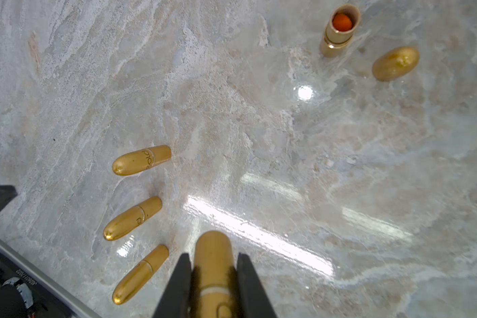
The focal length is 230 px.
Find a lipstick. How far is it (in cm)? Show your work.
Position in the image: (214, 270)
Endpoints: (191, 284), (237, 284)
Span in the image = 237 - 191 = 46 px
Actual span ≈ 1.5 cm
Depth = focal length · actual span / span in the image = 230 · 1.5 / 46 = 7.5 cm
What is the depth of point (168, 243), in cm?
26.7
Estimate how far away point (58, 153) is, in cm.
32.0
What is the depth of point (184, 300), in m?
0.07
